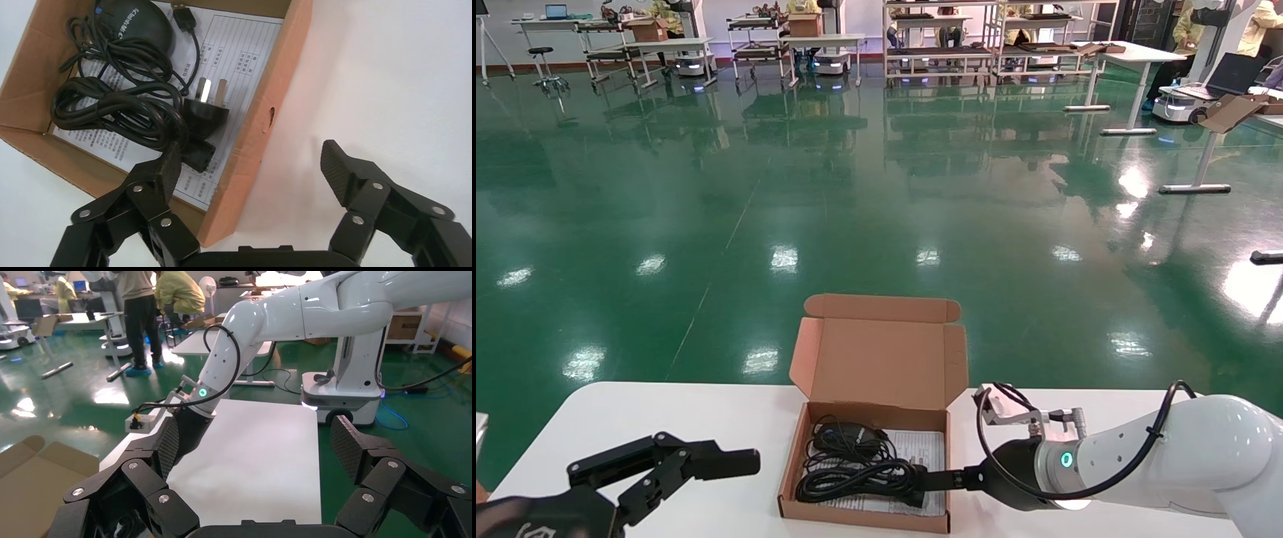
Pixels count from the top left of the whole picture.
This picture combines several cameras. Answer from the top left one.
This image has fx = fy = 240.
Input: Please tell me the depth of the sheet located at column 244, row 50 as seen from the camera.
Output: 0.190 m
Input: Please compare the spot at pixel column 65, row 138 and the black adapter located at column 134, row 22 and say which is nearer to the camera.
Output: the black adapter located at column 134, row 22
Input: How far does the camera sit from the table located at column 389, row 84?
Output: 0.158 m
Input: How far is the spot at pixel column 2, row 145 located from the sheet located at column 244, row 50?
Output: 0.284 m
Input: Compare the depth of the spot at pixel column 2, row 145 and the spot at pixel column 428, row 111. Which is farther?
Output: the spot at pixel column 2, row 145
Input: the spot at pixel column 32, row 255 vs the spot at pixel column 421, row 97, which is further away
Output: the spot at pixel column 32, row 255
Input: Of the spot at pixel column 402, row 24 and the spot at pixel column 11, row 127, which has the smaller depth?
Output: the spot at pixel column 402, row 24
